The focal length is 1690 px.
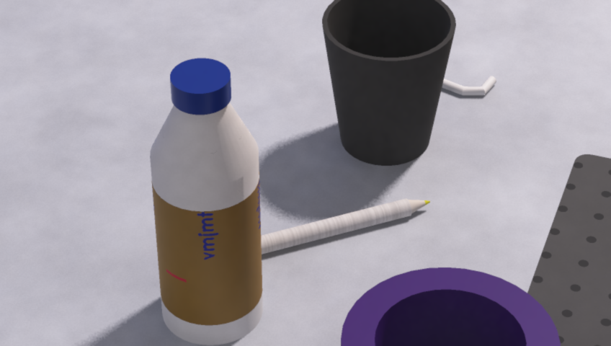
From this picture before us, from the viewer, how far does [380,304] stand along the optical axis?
2.852ft

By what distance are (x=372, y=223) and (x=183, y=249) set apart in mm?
151

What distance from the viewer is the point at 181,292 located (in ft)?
2.94

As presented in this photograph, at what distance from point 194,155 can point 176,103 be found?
0.03 metres

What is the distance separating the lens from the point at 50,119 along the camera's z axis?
107.1cm

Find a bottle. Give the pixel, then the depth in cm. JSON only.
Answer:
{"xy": [207, 210], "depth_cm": 85.4}

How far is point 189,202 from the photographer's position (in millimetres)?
852

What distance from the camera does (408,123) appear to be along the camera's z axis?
3.314ft

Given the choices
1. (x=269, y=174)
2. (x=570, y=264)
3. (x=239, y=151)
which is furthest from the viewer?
(x=269, y=174)

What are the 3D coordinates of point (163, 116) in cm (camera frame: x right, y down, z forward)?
(-9.0, -3.6, 107.3)

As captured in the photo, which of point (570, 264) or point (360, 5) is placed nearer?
point (570, 264)

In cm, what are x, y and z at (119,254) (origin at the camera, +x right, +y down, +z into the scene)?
(-10.6, 4.7, 97.2)

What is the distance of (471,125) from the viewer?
3.493 feet

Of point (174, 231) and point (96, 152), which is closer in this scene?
point (174, 231)

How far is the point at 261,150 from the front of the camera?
3.431 feet

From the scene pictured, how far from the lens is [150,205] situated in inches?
39.60

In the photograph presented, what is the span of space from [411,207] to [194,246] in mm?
171
